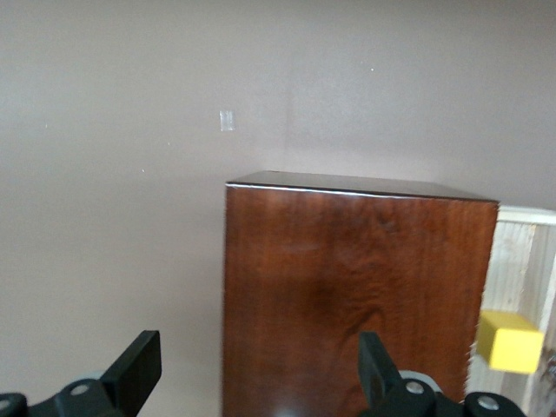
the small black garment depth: small black garment not visible
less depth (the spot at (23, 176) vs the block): the block
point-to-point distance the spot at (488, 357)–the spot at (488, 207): 18.8 centimetres
